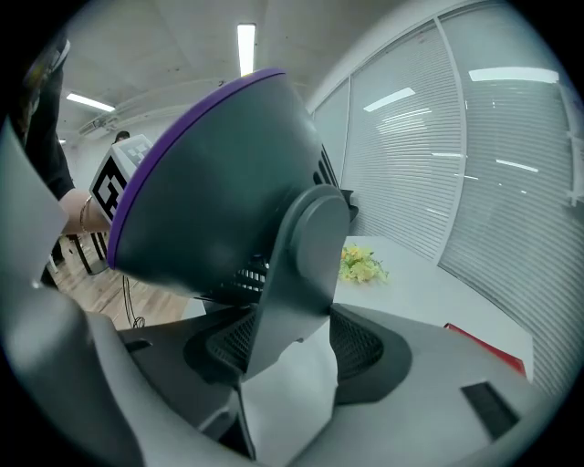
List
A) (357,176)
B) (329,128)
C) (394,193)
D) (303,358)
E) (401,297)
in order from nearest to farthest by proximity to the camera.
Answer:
(303,358) < (401,297) < (394,193) < (357,176) < (329,128)

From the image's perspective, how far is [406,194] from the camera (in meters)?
0.70

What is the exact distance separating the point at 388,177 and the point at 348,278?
2.791ft

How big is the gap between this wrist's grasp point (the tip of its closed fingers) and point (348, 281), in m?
0.35

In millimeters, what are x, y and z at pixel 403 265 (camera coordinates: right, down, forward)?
(477, 123, 501)

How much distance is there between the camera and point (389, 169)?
0.80 meters

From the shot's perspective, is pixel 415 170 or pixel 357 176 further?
pixel 357 176

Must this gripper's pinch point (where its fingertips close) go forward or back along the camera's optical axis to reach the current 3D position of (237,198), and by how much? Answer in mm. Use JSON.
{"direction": "back", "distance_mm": 58}

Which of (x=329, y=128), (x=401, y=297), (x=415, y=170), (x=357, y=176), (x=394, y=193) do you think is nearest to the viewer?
(x=401, y=297)

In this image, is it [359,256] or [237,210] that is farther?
[359,256]

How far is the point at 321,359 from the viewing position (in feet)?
0.62

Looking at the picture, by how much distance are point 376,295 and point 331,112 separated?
2161mm

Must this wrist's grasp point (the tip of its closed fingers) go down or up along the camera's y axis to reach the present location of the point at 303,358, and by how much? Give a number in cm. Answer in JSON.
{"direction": "down", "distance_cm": 15.2}

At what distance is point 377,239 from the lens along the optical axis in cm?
78.7

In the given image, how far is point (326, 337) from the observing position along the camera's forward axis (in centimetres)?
22.9

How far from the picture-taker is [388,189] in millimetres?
832

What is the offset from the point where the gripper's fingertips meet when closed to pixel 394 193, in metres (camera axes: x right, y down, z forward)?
(0.684, -0.347, 0.678)

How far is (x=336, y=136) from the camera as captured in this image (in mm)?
1407

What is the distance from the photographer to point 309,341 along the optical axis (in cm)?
22.1

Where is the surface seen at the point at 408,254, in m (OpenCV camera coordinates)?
(0.601, 0.091, 0.601)

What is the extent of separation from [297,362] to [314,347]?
42mm

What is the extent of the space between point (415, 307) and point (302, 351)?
33.5 centimetres

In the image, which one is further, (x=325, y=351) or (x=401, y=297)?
(x=401, y=297)

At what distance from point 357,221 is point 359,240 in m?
0.49

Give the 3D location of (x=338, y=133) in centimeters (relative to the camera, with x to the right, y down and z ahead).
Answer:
(52.2, -122.5, 136.1)

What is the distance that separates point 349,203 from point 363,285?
92.8 cm

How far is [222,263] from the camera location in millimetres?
53
